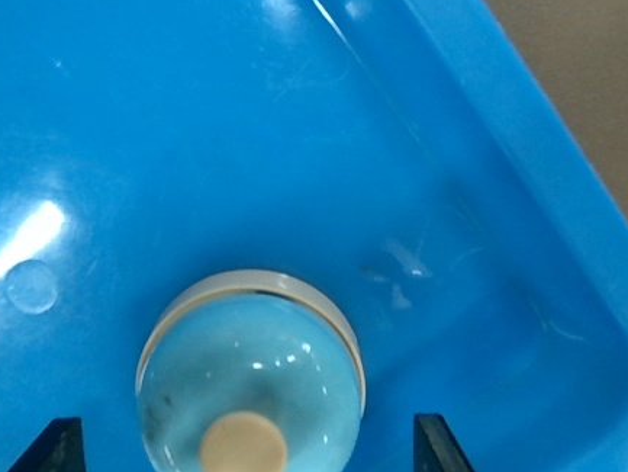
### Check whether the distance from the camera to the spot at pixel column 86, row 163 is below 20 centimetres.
yes

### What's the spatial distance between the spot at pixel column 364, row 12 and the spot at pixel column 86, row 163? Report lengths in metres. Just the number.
0.085

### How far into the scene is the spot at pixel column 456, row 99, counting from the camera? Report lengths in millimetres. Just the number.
133

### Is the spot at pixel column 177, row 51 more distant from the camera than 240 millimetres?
no

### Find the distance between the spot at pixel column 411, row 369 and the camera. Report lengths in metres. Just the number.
0.172

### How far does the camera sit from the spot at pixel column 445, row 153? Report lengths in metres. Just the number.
0.154

